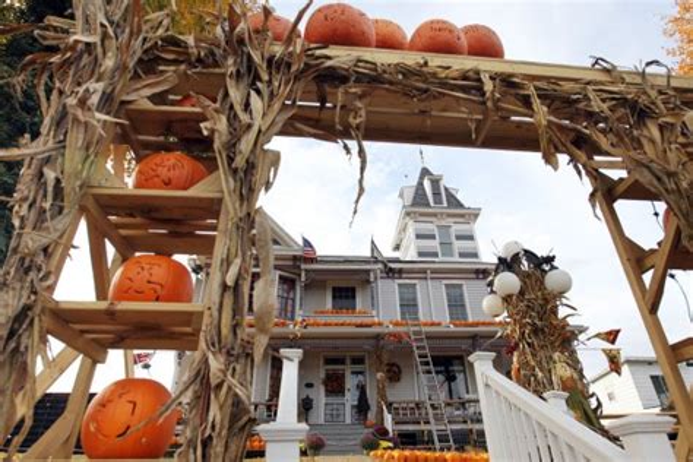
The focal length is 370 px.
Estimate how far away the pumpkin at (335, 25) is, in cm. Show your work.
Endpoints: (304, 26), (374, 31)
Real span ≈ 38.2 cm
Span in pixels = √((374 - 304)² + (31 - 26)²) = 70 px
Distance from the camera = focal length · real span / span in pixels = 370 · 38.2 / 70 = 201.9 cm
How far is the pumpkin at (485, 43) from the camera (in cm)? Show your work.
Endpoints: (461, 28), (504, 56)
Real span ≈ 32.3 cm
Span in pixels = √((504 - 461)² + (56 - 28)²) = 51 px
Distance from the camera = focal length · real span / span in pixels = 370 · 32.3 / 51 = 234.3 cm
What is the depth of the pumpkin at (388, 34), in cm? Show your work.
Endpoints: (375, 37), (407, 37)
Real span ≈ 19.4 cm
Span in pixels = 407 - 375 = 32 px
Distance from the camera = focal length · real span / span in pixels = 370 · 19.4 / 32 = 224.3 cm
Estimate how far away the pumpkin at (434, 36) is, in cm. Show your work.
Endpoints: (409, 40), (466, 45)
Real span ≈ 34.1 cm
Span in pixels = √((466 - 409)² + (45 - 40)²) = 57 px
Distance from the camera = focal length · real span / span in pixels = 370 · 34.1 / 57 = 221.4 cm
